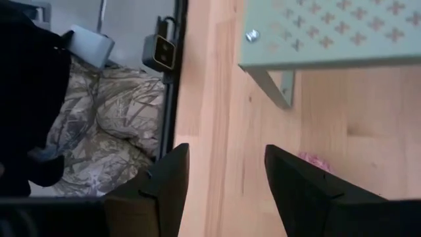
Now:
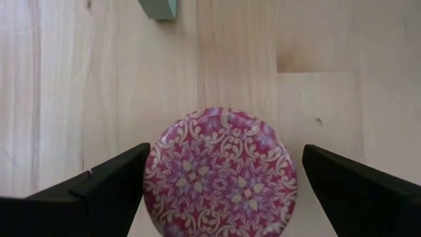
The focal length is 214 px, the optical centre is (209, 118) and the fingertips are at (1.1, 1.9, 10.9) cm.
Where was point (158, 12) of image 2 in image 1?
[281, 104]
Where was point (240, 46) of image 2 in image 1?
[325, 121]
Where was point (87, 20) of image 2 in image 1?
[249, 106]
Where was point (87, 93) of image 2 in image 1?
[247, 137]
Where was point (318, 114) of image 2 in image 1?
[374, 162]
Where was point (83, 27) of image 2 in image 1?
[247, 109]
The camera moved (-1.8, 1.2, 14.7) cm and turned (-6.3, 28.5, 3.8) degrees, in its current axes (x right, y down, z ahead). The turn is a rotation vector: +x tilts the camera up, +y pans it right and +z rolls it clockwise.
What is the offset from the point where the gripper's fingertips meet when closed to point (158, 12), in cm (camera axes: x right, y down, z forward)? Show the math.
Match in image 1: (281, 104)
Lens distortion: small
Corrected for the turn = (281, 104) rotated by (6.3, -28.5, -3.8) degrees = (170, 79)
Disparity in y = 79 - 12 = 67 px
Pixels from centre = 79 - 118 = -39 px
Depth = (focal length · move down - pixels from centre · move ahead) / disparity = (214 · 1.2 - (-39) · 14.7) / 67 = (256.8 - (-573.3)) / 67 = 830.1 / 67 = 12.4 cm
Right of the camera = (x - centre x) · depth / focal length = (158 - 209) · 12.4 / 214 = -3.0 cm
Down from the camera = (y - centre y) · depth / focal length = (12 - 118) · 12.4 / 214 = -6.1 cm
From the fingertips = (right, down, depth) - fingertips = (-3.0, -6.1, 12.4) - (1.1, 1.9, 10.9) = (-4.1, -8.0, 1.5) cm
Between the fingers? no
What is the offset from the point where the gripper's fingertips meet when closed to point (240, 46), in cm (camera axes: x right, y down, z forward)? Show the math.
Match in image 1: (325, 121)
Lens distortion: small
Corrected for the turn = (325, 121) rotated by (6.3, -28.5, -3.8) degrees = (208, 95)
Disparity in y = 95 - 46 = 49 px
Pixels from centre = 95 - 118 = -23 px
Depth = (focal length · move down - pixels from centre · move ahead) / disparity = (214 · 1.2 - (-23) · 14.7) / 49 = (256.8 - (-338.1)) / 49 = 594.9 / 49 = 12.1 cm
Right of the camera = (x - centre x) · depth / focal length = (240 - 209) · 12.1 / 214 = 1.8 cm
Down from the camera = (y - centre y) · depth / focal length = (46 - 118) · 12.1 / 214 = -4.1 cm
From the fingertips = (right, down, depth) - fingertips = (1.8, -4.1, 12.1) - (1.1, 1.9, 10.9) = (0.7, -6.0, 1.2) cm
Between the fingers? no
